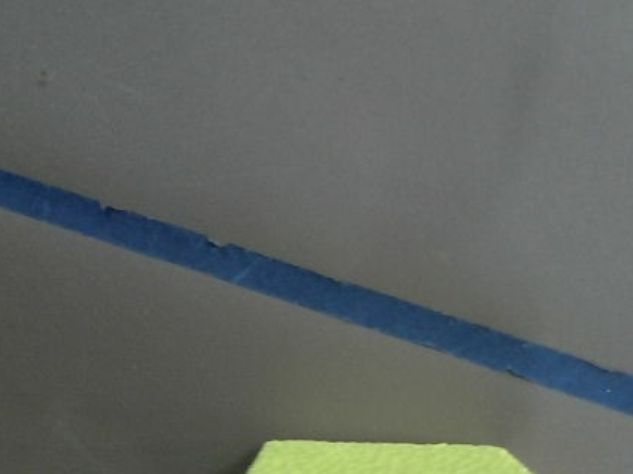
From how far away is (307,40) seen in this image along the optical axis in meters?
0.190

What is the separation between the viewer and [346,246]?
18.3 cm

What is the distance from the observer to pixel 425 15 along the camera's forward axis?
0.188 meters

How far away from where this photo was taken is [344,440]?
17.8 cm

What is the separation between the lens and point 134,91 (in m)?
0.193

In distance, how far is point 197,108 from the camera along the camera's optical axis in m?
0.191

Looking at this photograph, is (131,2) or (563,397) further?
(131,2)

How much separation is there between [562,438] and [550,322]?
3.0 cm

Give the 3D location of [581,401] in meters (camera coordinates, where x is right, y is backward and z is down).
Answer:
(0.068, -0.173, 0.042)

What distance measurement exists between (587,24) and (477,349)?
9.3cm

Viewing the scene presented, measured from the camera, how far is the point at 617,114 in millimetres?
180

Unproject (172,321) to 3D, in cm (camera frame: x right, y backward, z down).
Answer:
(-3.8, -18.6, 2.2)

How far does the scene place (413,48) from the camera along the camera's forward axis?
0.187m

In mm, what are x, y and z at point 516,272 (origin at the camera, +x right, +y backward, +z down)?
(52, -178, 9)

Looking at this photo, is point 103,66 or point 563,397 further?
point 103,66

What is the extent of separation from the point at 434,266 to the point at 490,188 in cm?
2.6

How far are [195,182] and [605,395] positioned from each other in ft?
0.397

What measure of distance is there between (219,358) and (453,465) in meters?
0.067

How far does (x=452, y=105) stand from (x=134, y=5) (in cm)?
9.2

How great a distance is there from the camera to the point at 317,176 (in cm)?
18.6
